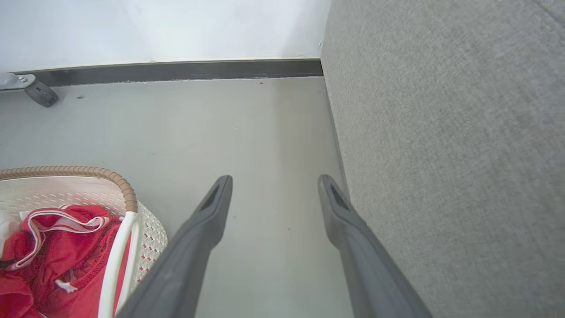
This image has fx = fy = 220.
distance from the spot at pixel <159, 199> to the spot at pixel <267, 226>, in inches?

7.8 in

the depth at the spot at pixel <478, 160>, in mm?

106 mm

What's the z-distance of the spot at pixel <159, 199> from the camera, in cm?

37.4 cm

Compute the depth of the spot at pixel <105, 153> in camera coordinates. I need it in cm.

41.5 cm

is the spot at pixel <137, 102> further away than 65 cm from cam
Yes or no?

no

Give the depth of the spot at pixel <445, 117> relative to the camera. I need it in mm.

125 mm

